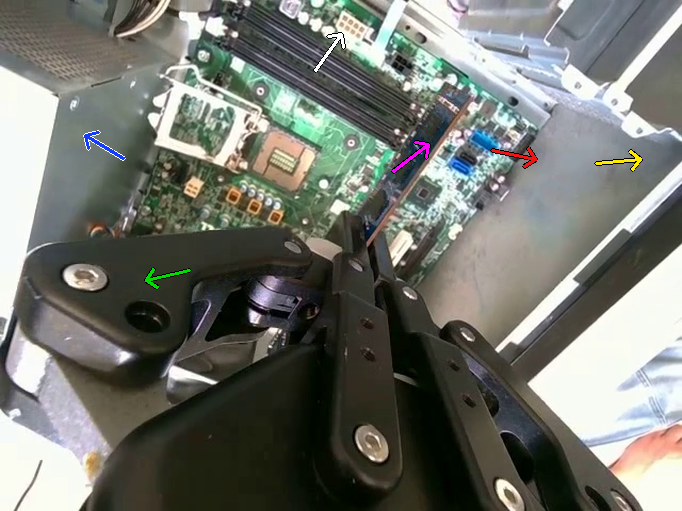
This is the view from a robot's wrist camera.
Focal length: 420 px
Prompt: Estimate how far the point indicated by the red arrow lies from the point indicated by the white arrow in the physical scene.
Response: The 3D distance between the point indicated by the white arrow and the point indicated by the red arrow comes to 16.6 cm.

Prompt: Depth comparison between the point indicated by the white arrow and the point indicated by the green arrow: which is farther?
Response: Of the point indicated by the white arrow and the point indicated by the green arrow, the more remote from the camera is the point indicated by the white arrow.

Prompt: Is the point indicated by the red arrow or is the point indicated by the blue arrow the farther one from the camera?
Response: Seen from the camera, of the point indicated by the red arrow and the point indicated by the blue arrow the further one is the point indicated by the red arrow.

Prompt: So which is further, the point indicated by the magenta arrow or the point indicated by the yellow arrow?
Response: Between the point indicated by the magenta arrow and the point indicated by the yellow arrow, the greater distance from the camera belongs to the point indicated by the yellow arrow.

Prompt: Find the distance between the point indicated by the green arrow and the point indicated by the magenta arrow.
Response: distance from the point indicated by the green arrow to the point indicated by the magenta arrow is roughly 9.8 cm

